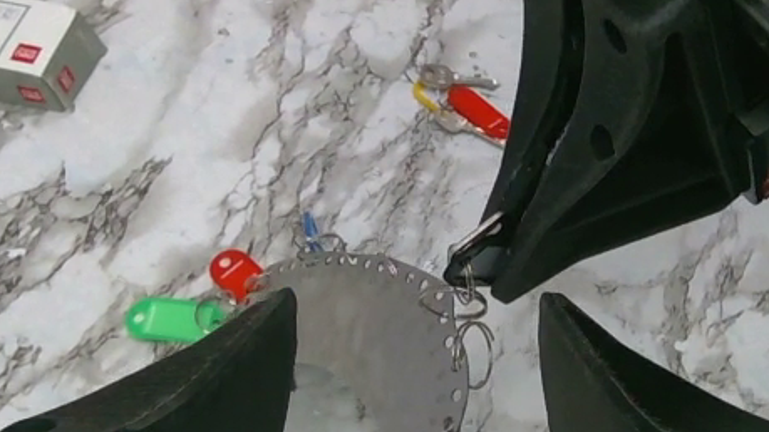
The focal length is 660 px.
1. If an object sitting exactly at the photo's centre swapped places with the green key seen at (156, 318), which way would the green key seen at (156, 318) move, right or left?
right
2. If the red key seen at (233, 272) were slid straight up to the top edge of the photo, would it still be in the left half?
yes
